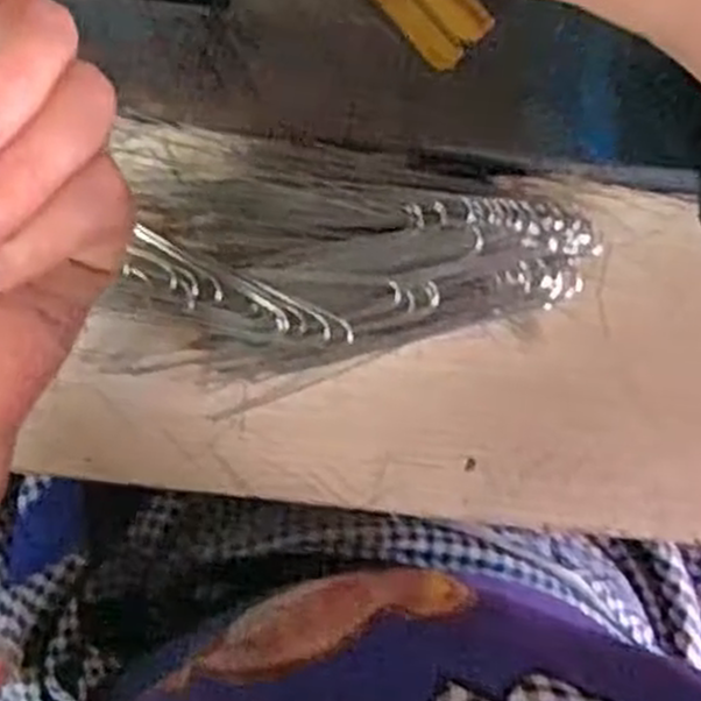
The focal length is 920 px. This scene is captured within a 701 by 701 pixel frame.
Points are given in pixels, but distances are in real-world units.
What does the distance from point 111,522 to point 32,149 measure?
302mm

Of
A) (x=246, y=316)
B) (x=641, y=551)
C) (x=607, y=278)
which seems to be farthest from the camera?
(x=641, y=551)

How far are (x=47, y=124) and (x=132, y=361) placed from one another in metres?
0.218

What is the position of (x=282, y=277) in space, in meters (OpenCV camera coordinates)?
(-0.030, -0.033, 0.400)

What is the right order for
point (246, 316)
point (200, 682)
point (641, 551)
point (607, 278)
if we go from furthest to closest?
point (641, 551) > point (607, 278) > point (246, 316) > point (200, 682)

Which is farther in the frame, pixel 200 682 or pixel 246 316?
pixel 246 316

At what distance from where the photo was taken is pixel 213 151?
16.03 inches

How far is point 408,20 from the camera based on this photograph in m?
0.369

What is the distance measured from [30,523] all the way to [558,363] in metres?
0.283

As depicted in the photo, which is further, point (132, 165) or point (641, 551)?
point (641, 551)

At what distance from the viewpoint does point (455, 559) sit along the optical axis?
0.432 meters

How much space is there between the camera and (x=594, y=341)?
0.443 meters

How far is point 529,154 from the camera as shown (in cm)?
40.5

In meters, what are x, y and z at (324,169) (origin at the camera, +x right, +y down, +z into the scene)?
(-0.012, -0.081, 0.402)

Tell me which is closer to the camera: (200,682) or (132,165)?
(200,682)

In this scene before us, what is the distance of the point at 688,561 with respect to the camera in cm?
50.5

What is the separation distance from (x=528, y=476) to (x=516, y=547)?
3.6 cm

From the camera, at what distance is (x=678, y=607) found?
48.0 cm

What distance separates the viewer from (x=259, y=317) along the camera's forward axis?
1.302 ft

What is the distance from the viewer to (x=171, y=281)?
1.287 ft

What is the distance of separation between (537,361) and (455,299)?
0.194 feet

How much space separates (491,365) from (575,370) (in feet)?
0.138

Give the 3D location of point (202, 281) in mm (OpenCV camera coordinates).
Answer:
(-65, -31, 395)
